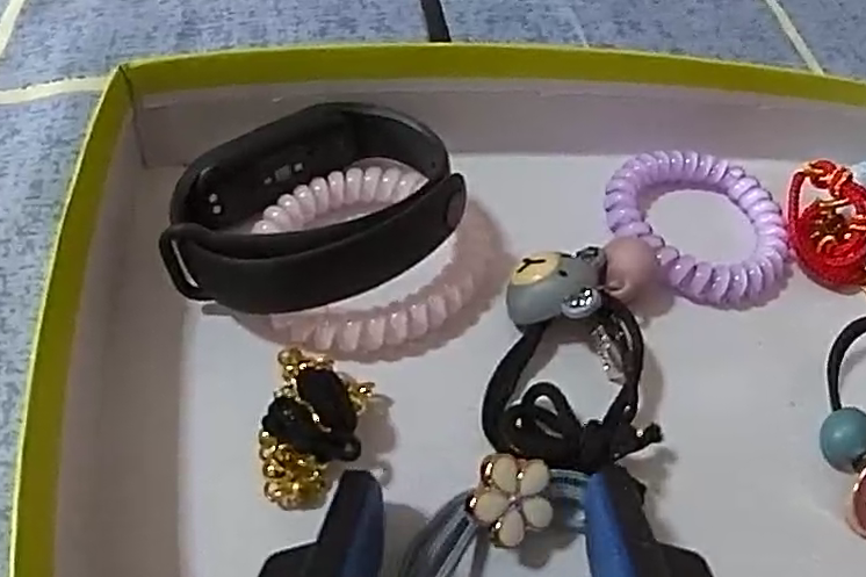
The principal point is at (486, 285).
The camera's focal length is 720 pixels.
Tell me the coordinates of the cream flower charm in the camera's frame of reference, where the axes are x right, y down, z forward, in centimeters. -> 0.6, 3.5, 12.1
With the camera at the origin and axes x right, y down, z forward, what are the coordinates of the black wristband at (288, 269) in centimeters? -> -3.7, -0.7, 13.2
